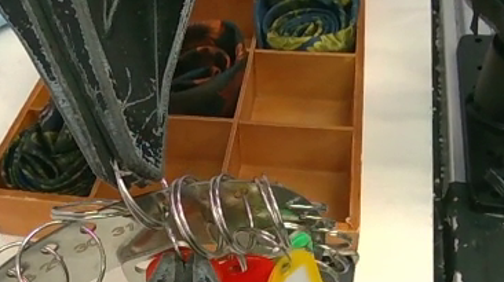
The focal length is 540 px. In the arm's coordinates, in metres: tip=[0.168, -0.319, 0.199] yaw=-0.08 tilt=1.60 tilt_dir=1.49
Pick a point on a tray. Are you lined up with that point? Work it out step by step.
Tray: at (292, 132)
Spot straight below the gripper: (184, 263)
Gap right in the picture ≈ 0.053 m
Gap up in the picture ≈ 0.201 m
Picture right, in the arm's axes = (cos(yaw), sin(yaw)) = (cos(-0.08), sin(-0.08)) = (0.997, -0.080)
Picture up, in the arm's axes = (-sin(yaw), cos(yaw)) = (0.080, 0.997)
Move = gap right * picture right + gap up * picture up = 0.053 * (0.997, -0.080) + 0.201 * (0.080, 0.997) = (0.069, 0.196) m
New position = tip + move = (0.168, -0.319) + (0.069, 0.196) = (0.237, -0.123) m
Distance to move = sqrt(0.069^2 + 0.196^2) = 0.208 m
Lined up (within 0.02 m)? 0.208 >= 0.02, so no
